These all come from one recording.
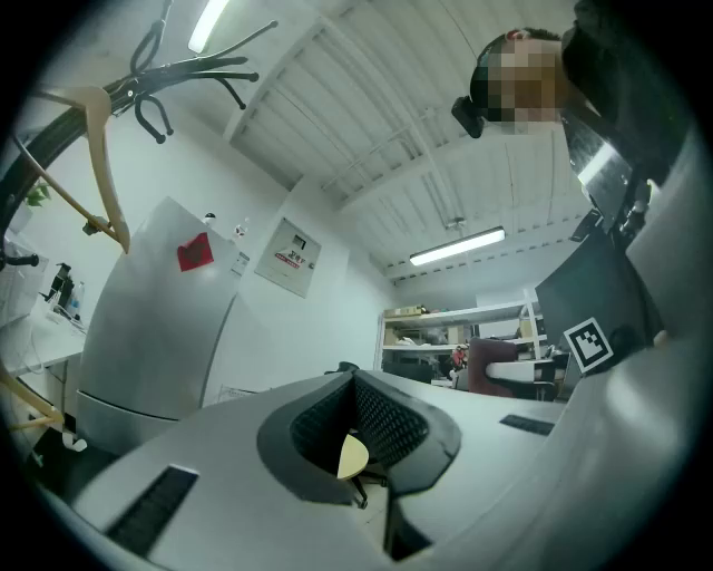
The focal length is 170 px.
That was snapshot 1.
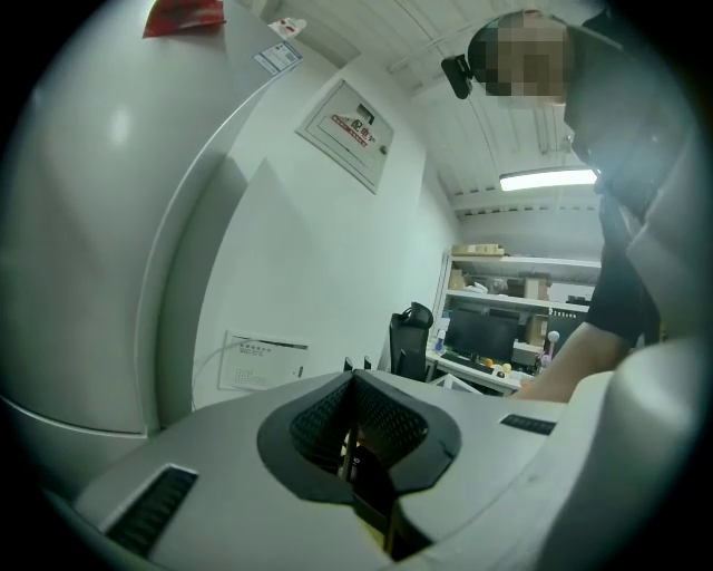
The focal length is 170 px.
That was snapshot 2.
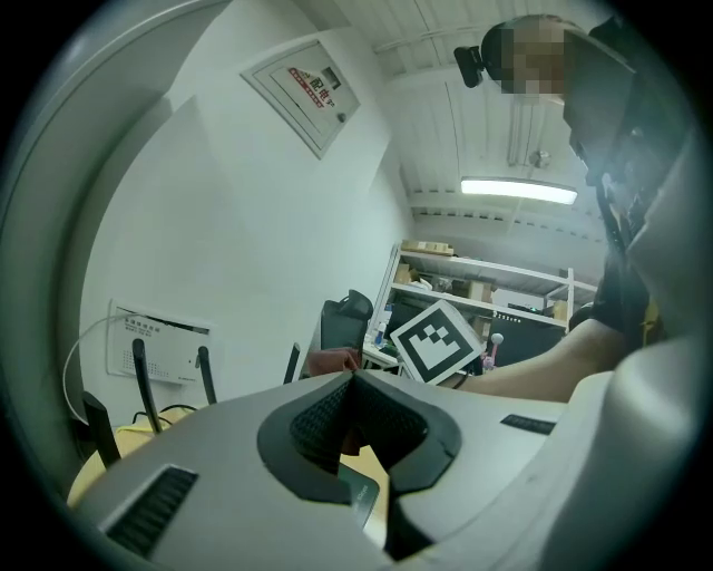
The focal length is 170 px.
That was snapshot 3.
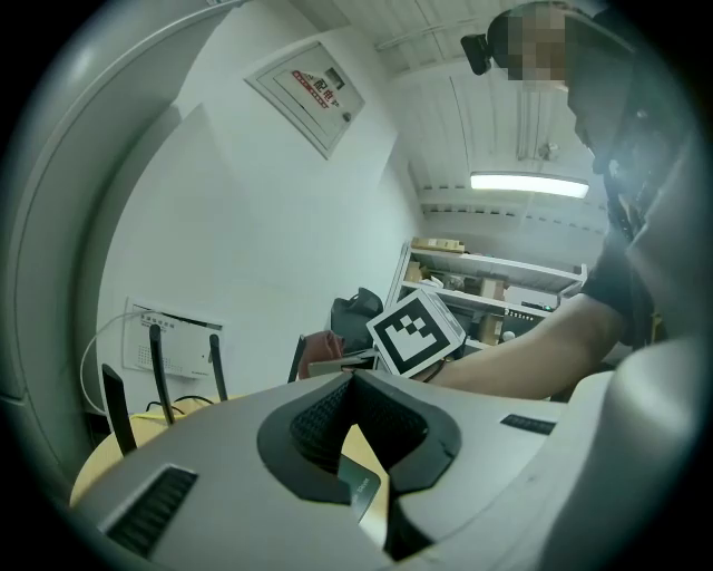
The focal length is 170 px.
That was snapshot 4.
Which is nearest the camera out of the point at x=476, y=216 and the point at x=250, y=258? point at x=250, y=258
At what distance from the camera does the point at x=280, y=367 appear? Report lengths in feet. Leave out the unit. 2.2
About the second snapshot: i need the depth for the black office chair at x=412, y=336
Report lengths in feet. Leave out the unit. 3.8
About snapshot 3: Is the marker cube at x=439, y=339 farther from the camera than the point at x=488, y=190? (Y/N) N.
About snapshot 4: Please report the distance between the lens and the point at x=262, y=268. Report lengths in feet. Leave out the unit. 1.8
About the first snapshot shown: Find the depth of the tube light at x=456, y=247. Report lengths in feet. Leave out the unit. 5.8
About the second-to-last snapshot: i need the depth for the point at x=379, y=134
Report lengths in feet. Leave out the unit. 3.1
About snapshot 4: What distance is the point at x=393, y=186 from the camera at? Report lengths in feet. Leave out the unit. 5.2
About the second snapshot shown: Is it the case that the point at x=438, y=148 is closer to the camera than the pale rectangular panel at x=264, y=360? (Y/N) N.
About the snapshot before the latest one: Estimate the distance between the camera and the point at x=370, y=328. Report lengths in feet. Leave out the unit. 6.0
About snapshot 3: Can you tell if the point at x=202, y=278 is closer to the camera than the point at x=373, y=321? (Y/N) Y.
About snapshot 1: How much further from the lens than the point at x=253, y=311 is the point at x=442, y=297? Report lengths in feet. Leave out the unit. 5.7
